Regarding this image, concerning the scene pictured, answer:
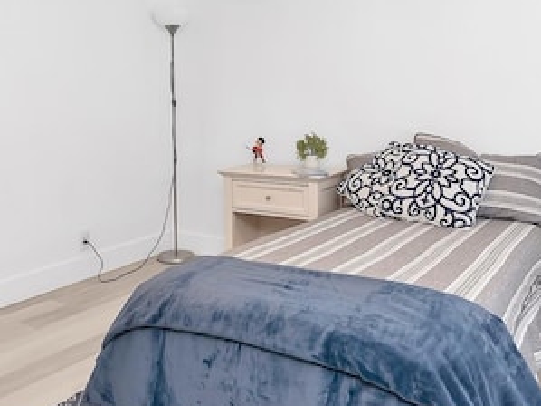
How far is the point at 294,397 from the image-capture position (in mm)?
1564

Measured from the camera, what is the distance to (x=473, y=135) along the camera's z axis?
133 inches

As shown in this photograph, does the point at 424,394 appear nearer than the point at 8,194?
Yes

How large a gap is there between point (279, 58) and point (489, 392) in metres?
2.84

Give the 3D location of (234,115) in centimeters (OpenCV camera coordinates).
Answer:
(-28, -66, 421)

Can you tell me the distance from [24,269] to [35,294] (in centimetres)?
18

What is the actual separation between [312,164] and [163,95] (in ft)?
4.71

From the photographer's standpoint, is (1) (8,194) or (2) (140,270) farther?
(2) (140,270)

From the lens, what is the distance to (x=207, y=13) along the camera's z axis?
13.8ft

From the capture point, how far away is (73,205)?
3615mm

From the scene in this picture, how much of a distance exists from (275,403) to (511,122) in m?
2.35

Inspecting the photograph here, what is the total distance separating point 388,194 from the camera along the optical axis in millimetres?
2996

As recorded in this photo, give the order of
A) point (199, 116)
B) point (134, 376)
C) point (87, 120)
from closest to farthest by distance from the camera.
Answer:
point (134, 376), point (87, 120), point (199, 116)

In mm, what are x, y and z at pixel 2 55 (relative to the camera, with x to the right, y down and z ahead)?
(-1521, -835, 3041)

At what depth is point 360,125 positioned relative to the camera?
373 cm

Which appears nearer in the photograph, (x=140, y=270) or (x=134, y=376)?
(x=134, y=376)

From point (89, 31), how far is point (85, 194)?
3.54ft

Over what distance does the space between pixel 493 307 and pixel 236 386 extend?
2.72 feet

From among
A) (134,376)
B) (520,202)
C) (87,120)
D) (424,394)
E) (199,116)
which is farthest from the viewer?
(199,116)

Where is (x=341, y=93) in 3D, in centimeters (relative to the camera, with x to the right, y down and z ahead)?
(45, -72, 377)

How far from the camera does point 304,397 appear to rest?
155cm

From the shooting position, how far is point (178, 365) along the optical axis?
1.75 metres

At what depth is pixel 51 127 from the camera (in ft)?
11.2
